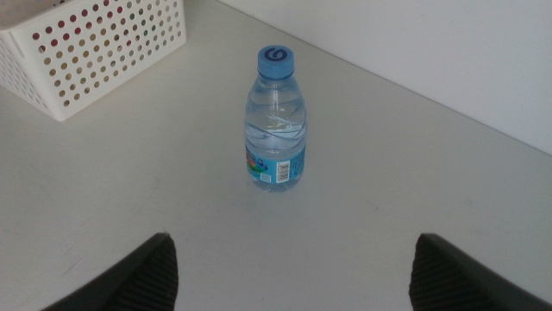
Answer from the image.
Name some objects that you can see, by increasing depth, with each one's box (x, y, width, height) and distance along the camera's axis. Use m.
- clear plastic water bottle: [245, 46, 62, 146], 0.362 m
- white plastic basket: [0, 0, 186, 121], 0.456 m

